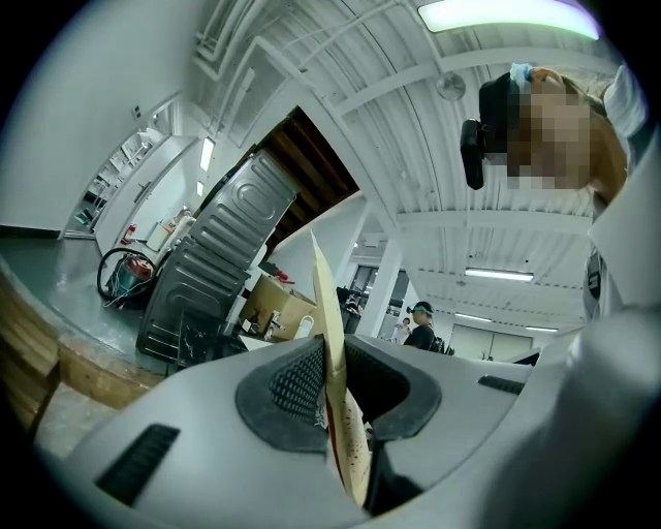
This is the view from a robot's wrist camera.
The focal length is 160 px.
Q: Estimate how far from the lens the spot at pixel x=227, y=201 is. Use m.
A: About 0.92 m.
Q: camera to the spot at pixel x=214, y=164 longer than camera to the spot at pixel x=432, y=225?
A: Yep.
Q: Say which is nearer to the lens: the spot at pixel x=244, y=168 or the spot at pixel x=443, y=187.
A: The spot at pixel x=244, y=168.
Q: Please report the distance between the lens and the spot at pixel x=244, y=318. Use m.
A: About 1.23 m.
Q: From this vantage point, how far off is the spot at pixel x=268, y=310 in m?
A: About 1.08 m.
